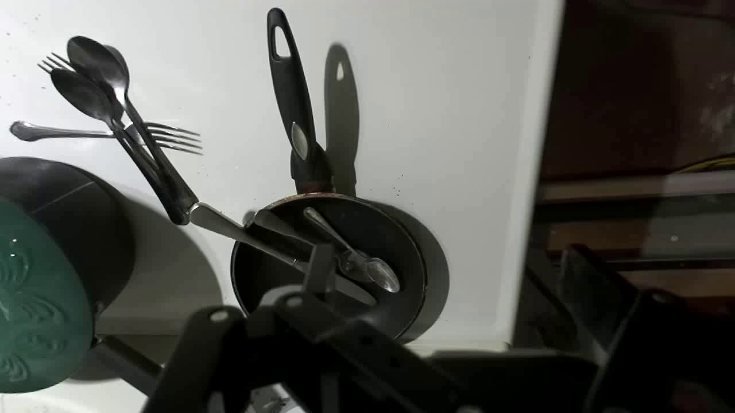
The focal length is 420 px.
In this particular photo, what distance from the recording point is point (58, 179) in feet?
1.372

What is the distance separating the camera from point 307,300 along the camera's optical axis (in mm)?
117

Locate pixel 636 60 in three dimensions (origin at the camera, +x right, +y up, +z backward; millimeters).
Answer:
(628, 353, -996)

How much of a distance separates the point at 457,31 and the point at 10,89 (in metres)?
0.436

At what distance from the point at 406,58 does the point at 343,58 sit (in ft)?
0.191

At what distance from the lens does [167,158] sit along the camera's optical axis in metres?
0.436

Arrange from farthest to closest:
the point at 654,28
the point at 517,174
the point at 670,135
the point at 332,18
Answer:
the point at 670,135 > the point at 654,28 > the point at 517,174 > the point at 332,18

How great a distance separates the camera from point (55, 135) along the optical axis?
1.414 feet

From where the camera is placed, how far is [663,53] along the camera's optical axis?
0.985 m

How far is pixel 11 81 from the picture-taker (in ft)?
1.355

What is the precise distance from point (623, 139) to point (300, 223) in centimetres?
98.1

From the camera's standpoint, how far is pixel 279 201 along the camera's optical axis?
415mm

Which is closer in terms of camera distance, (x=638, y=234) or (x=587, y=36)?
(x=587, y=36)

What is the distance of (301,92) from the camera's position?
344 mm

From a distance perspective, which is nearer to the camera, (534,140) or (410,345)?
(534,140)

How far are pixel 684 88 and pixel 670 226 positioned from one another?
38.3cm

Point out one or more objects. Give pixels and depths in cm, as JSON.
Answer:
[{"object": "spoon", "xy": [380, 272], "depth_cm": 45.1}, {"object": "table knife", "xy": [256, 242], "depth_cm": 40.9}]

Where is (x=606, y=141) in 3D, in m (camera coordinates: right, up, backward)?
(0.602, 0.174, -1.078)
